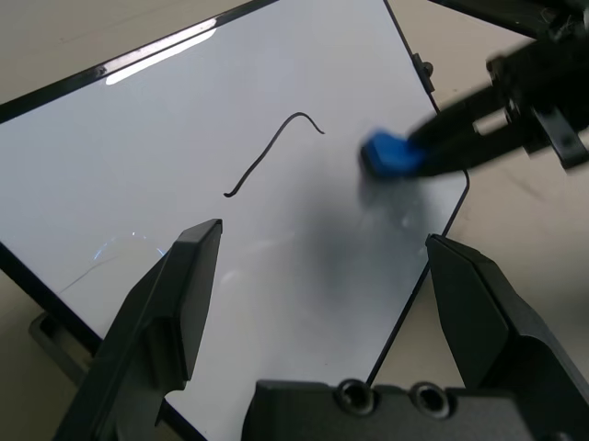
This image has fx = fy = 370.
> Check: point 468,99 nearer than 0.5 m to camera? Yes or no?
yes
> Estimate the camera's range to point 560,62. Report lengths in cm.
18.8 cm, roughly.
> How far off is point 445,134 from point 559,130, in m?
It's about 0.069 m.
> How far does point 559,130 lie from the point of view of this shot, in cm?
That's 18.3 cm.
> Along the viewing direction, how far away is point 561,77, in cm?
That's 18.6 cm.
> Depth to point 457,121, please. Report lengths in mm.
Point 457,121 sits about 238 mm away.
